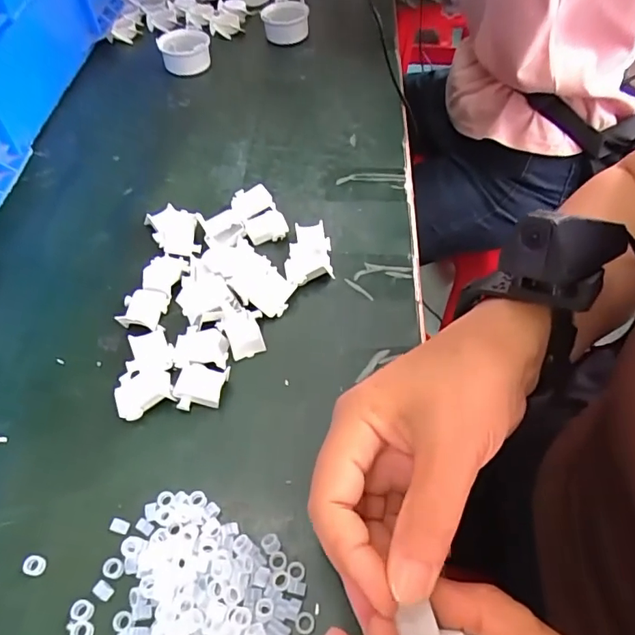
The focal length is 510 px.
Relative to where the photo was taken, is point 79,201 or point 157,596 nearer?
point 157,596

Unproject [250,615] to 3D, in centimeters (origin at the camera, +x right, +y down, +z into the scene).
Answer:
(-3.0, 13.5, 23.0)

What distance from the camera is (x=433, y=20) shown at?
196.8cm

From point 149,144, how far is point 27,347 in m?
0.219

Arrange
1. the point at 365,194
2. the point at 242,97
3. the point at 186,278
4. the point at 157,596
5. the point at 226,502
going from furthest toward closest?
1. the point at 242,97
2. the point at 365,194
3. the point at 186,278
4. the point at 226,502
5. the point at 157,596

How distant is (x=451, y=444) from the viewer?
199 millimetres

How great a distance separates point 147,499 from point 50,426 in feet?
0.262

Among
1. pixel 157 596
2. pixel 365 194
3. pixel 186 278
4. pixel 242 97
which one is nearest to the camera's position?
pixel 157 596

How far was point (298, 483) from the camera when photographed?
0.902 ft

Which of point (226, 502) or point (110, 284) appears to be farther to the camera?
point (110, 284)

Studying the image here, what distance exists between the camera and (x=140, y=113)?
0.485 m

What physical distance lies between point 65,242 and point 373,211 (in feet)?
0.790

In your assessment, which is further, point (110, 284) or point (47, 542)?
point (110, 284)

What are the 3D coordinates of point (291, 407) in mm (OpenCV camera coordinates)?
(-15, 54, 304)

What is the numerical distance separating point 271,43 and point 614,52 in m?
0.414

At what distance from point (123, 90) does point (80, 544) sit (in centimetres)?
44.5

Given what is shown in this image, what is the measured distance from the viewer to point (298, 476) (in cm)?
27.7

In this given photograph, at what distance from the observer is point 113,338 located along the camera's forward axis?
33.3 cm

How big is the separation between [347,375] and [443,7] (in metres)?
1.495

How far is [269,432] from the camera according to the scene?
0.969ft

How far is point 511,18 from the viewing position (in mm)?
621

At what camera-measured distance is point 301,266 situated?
357 millimetres

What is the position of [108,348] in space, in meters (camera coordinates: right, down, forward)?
(-0.135, 0.020, 0.330)
